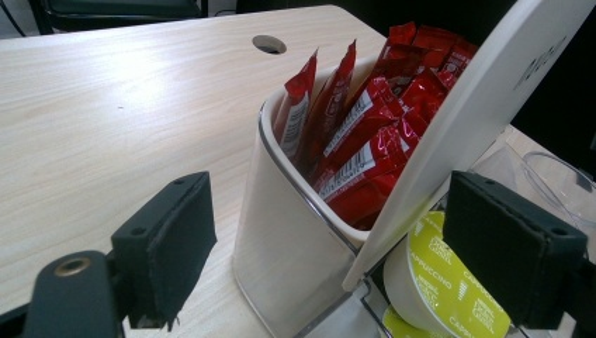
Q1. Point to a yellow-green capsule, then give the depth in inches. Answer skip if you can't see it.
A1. (x=436, y=280), 4.6 inches

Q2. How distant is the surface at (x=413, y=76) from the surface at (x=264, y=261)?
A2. Somewhere around 5.1 inches.

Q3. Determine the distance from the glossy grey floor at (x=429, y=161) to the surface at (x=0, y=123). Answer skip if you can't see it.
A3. skip

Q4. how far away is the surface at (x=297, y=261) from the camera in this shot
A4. The depth is 4.9 inches.

